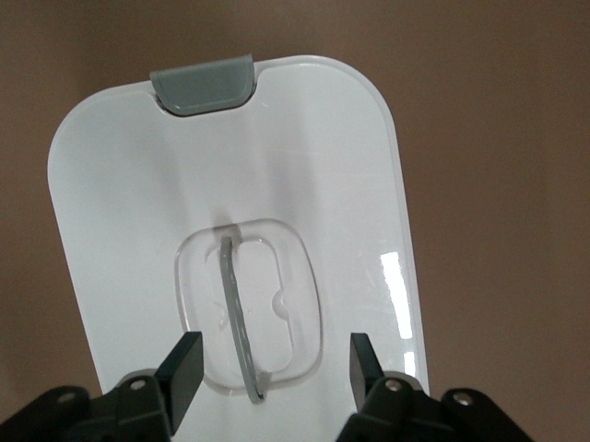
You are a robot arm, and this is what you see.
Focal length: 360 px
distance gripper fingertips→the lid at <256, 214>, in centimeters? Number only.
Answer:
10.1
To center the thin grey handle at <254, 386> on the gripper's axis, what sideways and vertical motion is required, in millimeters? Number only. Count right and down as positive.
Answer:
(-17, 46)
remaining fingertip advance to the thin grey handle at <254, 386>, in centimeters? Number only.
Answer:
5.9
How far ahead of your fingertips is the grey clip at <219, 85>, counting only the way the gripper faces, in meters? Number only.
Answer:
0.069
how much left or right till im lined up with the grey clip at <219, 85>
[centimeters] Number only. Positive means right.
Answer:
-3.8
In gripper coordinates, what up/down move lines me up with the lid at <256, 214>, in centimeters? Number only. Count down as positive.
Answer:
-6.3
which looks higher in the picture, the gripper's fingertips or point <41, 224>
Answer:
point <41, 224>
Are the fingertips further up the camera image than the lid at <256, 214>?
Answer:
no
